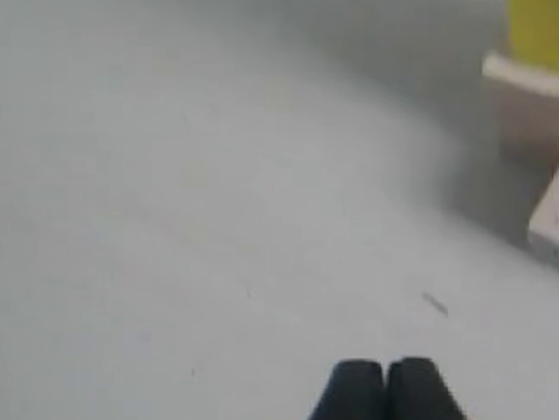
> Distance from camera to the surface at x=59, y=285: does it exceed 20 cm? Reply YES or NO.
YES.
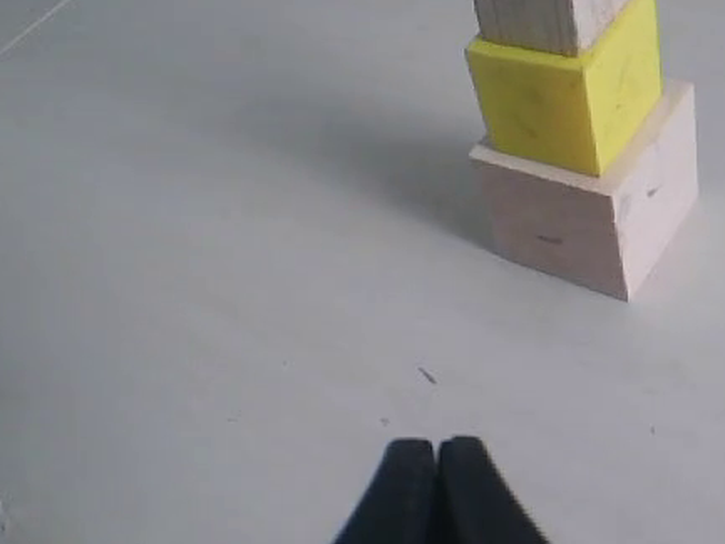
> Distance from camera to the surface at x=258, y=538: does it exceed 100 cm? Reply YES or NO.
NO.
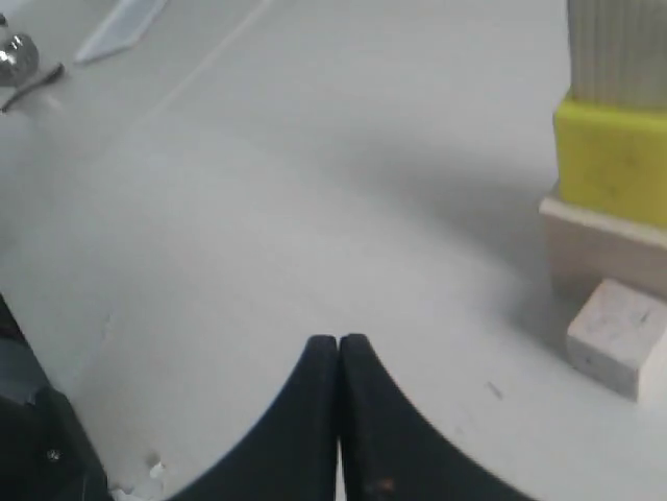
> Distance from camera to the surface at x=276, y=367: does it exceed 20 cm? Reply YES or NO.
YES.
